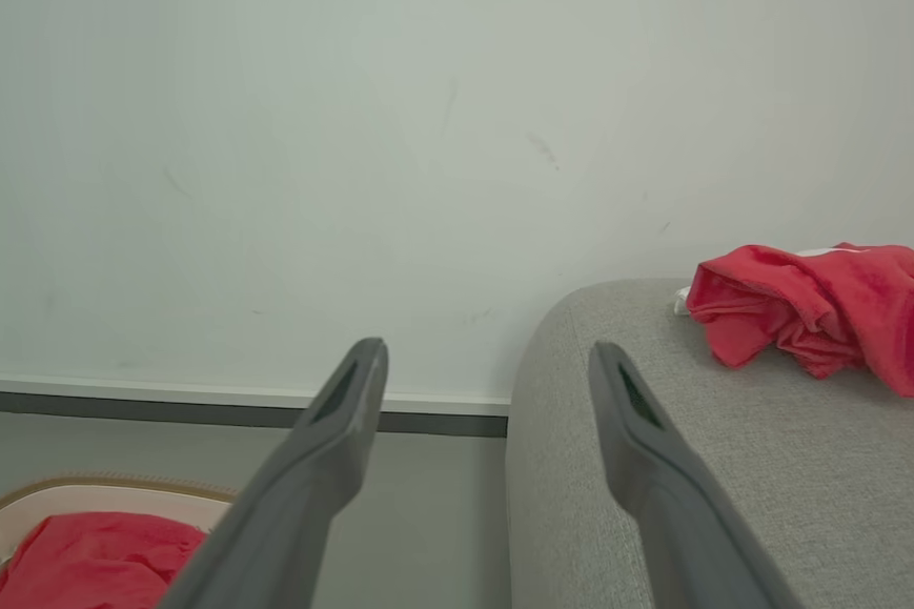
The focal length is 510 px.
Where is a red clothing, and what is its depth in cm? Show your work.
Pixel: (848, 304)
Endpoints: (848, 365), (868, 246)
Apparent span = √((868 - 848)² + (365 - 246)²) = 121 px
True span ≈ 7.6 cm
Distance = focal length × true span / apparent span = 510 × 7.6 / 121 = 32.0 cm
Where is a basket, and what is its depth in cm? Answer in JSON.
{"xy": [194, 504], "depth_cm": 49.3}
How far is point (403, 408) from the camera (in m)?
0.746
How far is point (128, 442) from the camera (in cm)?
72.5
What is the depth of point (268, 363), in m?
0.721
